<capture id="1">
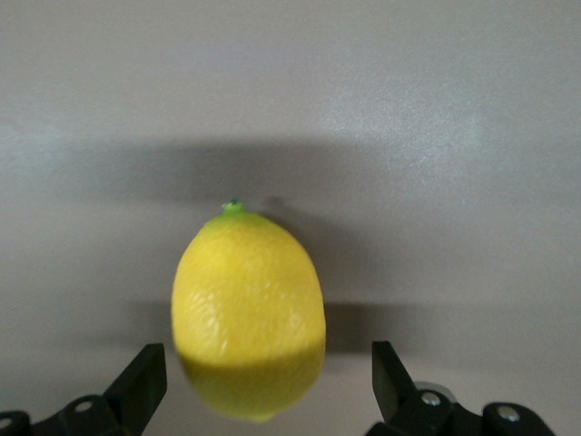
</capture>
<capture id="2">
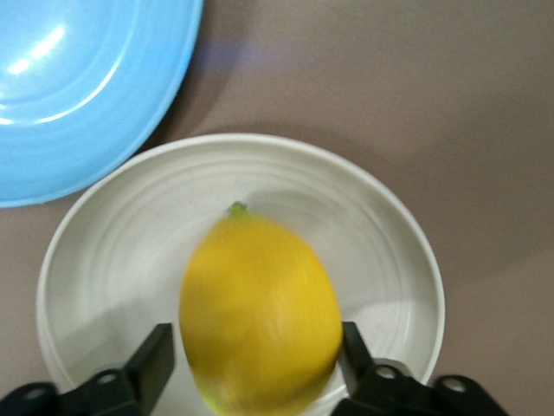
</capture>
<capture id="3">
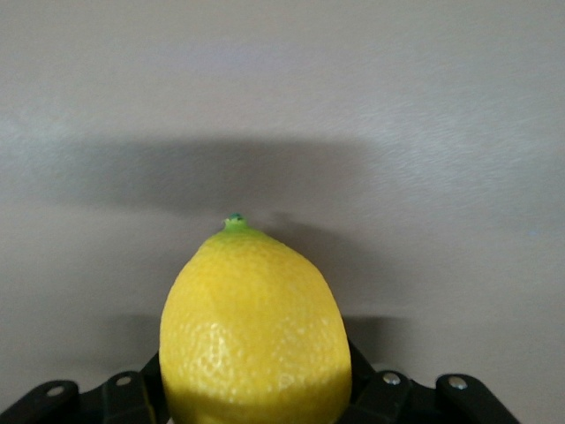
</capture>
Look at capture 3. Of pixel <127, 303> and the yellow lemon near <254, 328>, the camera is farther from pixel <127, 303>.
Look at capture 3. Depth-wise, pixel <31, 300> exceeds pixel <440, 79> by 3 cm.
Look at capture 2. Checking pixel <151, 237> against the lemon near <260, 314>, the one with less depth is the lemon near <260, 314>.
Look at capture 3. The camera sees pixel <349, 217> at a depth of 14 cm.
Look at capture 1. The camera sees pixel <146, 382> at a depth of 13 cm.
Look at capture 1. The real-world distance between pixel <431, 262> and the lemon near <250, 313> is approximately 10 cm.
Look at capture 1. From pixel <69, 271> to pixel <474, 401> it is 23 cm.
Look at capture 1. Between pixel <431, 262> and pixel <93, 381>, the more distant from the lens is pixel <93, 381>.
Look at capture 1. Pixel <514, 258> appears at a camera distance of 17 cm.
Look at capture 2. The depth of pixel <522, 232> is 18 cm.
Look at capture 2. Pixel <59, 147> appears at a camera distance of 16 cm.
